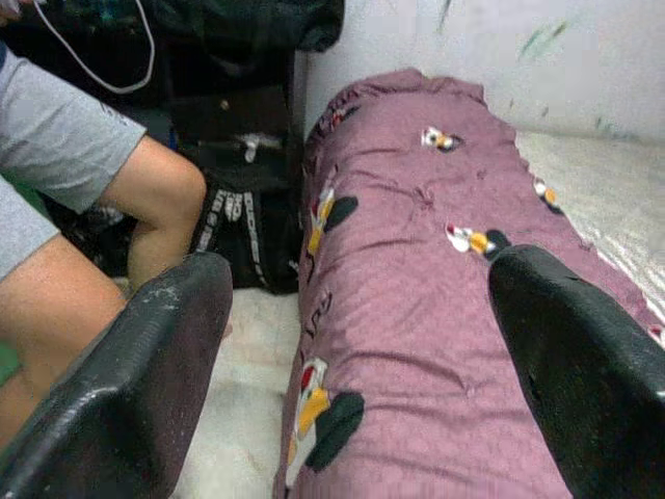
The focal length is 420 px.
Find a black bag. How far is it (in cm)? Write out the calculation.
Pixel: (247, 224)
Endpoints: (238, 140), (250, 286)
Size in pixels = sqrt((250 - 238)^2 + (286 - 140)^2) = 146 px
Physical size ≈ 39.1 cm
Depth = focal length * physical size / size in pixels = 420 * 39.1 / 146 = 112.5 cm
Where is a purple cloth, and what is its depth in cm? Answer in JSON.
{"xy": [405, 333], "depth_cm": 56.0}
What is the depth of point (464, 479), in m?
0.407
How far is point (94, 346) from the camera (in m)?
0.063
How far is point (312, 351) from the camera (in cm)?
65.0
